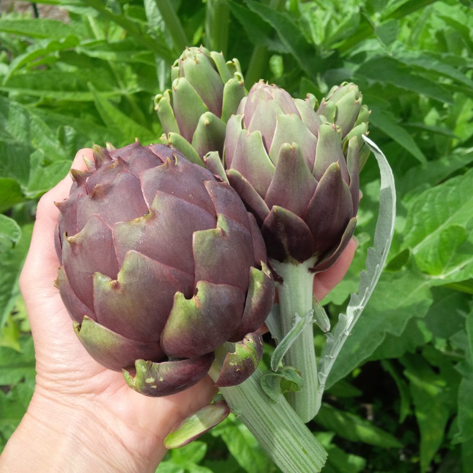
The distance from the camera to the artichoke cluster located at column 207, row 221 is 301mm.
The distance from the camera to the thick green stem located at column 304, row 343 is 352mm.
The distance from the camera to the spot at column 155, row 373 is 296mm.
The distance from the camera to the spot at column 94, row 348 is 300mm.
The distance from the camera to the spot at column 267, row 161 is 329mm.
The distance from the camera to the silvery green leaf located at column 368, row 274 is 363mm.
